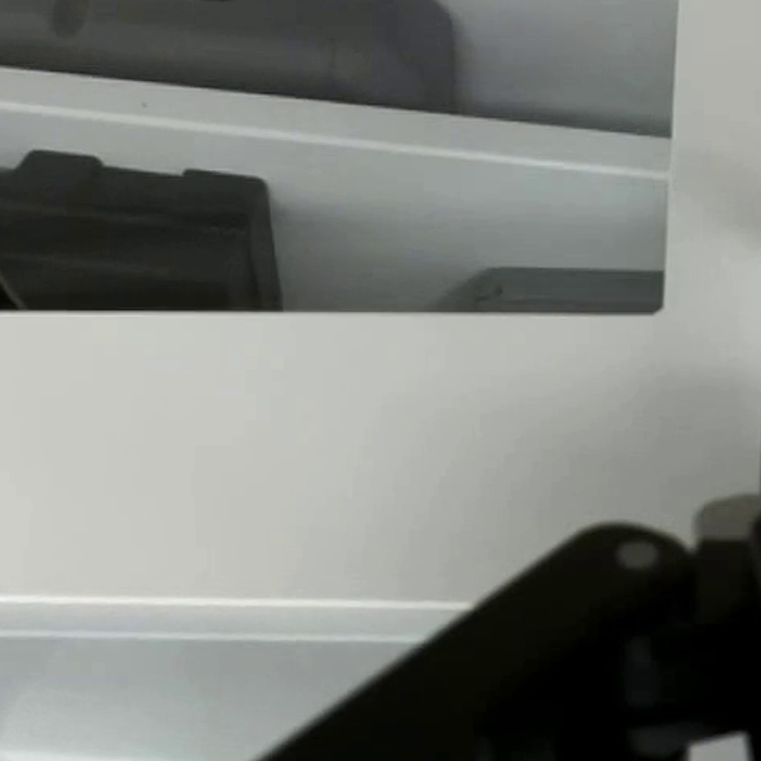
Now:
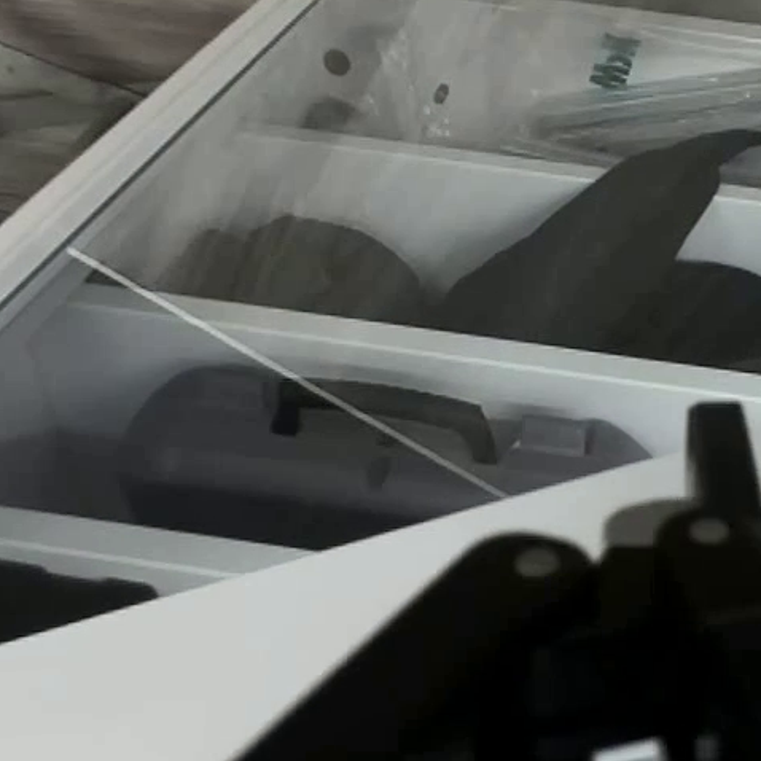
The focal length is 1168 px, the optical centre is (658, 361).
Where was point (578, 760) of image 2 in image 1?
on the gripper
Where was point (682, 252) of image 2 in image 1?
out of view
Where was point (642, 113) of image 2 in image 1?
out of view
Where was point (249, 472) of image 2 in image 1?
out of view
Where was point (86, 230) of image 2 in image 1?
out of view
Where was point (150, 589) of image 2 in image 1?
out of view
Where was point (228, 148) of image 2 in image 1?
out of view
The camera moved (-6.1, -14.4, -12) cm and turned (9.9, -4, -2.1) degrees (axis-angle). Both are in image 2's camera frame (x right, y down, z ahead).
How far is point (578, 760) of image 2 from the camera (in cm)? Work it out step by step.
Same point in image 1: it moves with the camera, so can't triangulate
Depth by eye ≈ 12.0 cm
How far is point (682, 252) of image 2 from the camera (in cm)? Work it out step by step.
Same point in image 1: out of view, so can't triangulate
Depth by eye ≈ 96.8 cm
